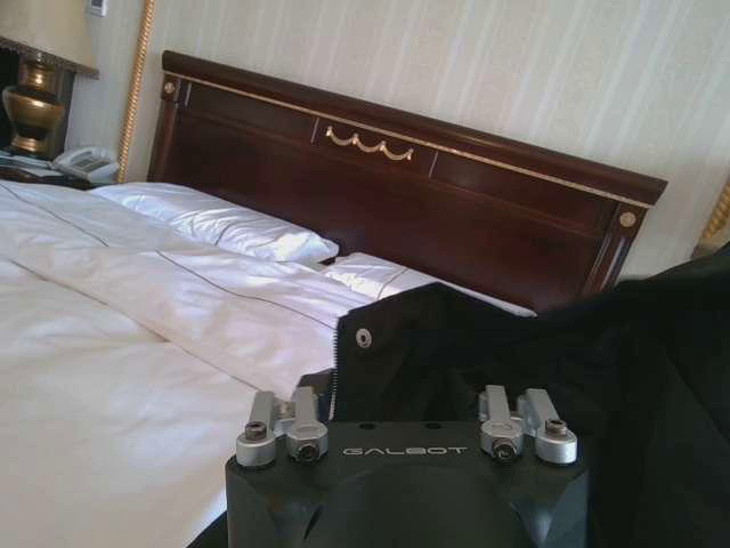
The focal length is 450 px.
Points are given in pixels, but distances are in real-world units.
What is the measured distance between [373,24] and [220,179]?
0.867 m

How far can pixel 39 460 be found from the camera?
1.396 feet

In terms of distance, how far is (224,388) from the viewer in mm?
640

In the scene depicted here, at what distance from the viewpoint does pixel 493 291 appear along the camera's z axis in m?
1.623

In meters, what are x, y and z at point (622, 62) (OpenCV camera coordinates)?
(0.817, -0.700, 1.431)

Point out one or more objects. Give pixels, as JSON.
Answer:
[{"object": "jacket", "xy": [378, 344]}]

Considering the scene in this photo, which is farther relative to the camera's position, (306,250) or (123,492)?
(306,250)

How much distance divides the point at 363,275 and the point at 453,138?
62.9 cm

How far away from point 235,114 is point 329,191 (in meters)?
0.512

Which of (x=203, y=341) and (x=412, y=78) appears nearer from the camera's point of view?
(x=203, y=341)

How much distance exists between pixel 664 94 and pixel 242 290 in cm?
142.8

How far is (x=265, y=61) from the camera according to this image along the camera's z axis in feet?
5.935

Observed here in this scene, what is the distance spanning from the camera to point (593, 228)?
1.470 meters

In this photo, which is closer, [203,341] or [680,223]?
[203,341]

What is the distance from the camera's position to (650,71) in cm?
141.0

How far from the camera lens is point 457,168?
1.583 metres

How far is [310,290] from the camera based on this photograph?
0.996 meters

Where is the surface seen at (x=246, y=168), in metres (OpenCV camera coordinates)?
(-0.500, -0.462, 1.856)
